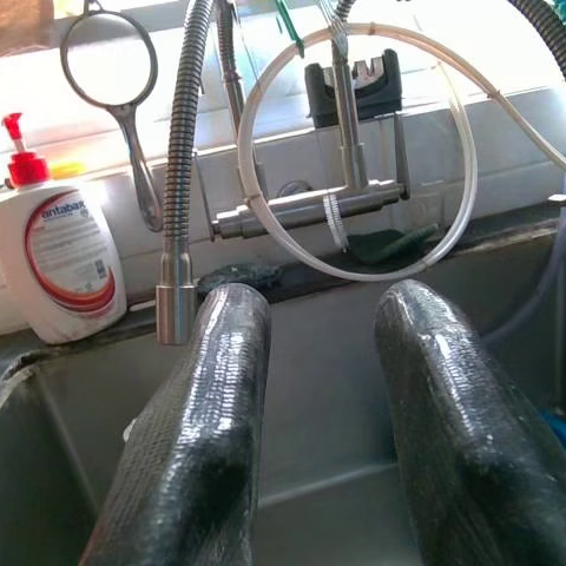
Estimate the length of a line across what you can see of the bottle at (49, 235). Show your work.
True size ~ 19.1 cm
Edges: (7, 117), (86, 335)
Size in pixels = sqrt((86 - 7)**2 + (335 - 117)**2) = 232 px
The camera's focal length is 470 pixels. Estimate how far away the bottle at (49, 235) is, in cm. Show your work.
Distance from the camera = focal length * true size / size in pixels = 470 * 19.1 / 232 = 38.7 cm
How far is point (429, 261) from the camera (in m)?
0.443
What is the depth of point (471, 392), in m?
0.065
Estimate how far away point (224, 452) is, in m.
0.058
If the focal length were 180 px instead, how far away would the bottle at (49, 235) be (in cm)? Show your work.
Distance from the camera = focal length * true size / size in pixels = 180 * 19.1 / 232 = 14.8 cm
